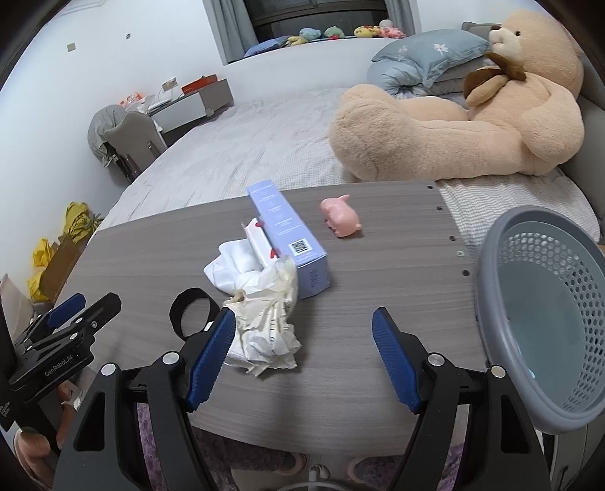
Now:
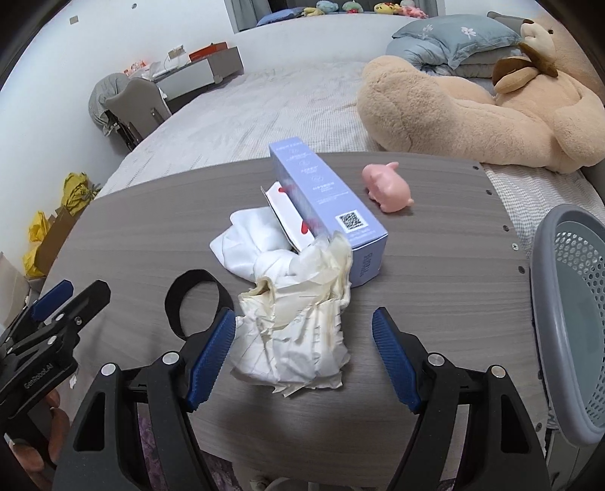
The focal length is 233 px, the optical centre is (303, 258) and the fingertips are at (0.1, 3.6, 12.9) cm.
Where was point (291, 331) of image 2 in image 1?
[255, 322]
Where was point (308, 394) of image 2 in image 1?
[275, 376]
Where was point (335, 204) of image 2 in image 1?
[290, 235]
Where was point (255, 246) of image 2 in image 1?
[236, 269]
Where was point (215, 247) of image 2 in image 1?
[208, 271]
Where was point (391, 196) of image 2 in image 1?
[341, 224]
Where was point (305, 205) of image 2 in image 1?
[271, 237]
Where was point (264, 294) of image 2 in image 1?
[241, 301]
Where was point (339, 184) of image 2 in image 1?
[295, 219]
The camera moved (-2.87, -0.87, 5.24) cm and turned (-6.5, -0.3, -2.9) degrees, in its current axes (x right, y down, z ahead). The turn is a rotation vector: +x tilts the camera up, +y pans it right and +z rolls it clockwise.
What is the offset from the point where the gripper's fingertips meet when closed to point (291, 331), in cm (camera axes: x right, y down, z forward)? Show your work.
Match in image 1: (255, 322)
Lens distortion: small
Corrected for the turn = (255, 322) rotated by (6.5, 0.3, 2.9) degrees = (255, 292)
Shift in y = 292 - 331 = -39 px
Pixels from centre = 292 - 258 = 34 px
Depth = (focal length * move down - pixels from centre * move ahead) / shift = (233 * (-0.87) - 34 * 5.24) / (-39) = (-202.71 - 178.16) / (-39) = -380.87 / (-39) = 9.8 cm
Right of the camera = (x - centre x) * depth / focal length = (291 - 303) * 9.8 / 233 = -0.5 cm
Down from the camera = (y - centre y) * depth / focal length = (331 - 258) * 9.8 / 233 = 3.1 cm
Offset = (right, down, depth) - fingertips = (-0.5, 3.1, 9.8) - (0.1, 3.6, 12.9) = (-0.6, -0.5, -3.1) cm
Between the fingers? maybe
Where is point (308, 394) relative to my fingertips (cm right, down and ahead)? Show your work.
Match in image 1: (275, 376)
Lens distortion: large, but it mostly cancels out here
Corrected for the turn = (275, 376) rotated by (6.5, 0.3, 2.9) degrees = (273, 343)
Shift in y = 343 - 394 = -51 px
Pixels from centre = 343 - 258 = 85 px
Depth = (focal length * move down - pixels from centre * move ahead) / shift = (233 * (-0.87) - 85 * 5.24) / (-51) = (-202.71 - 445.4) / (-51) = -648.11 / (-51) = 12.7 cm
Right of the camera: about 0.3 cm
Down from the camera: about 8.5 cm
Offset = (right, down, depth) - fingertips = (0.3, 8.5, 12.7) - (0.1, 3.6, 12.9) = (0.2, 4.9, -0.2) cm
Between the fingers? no
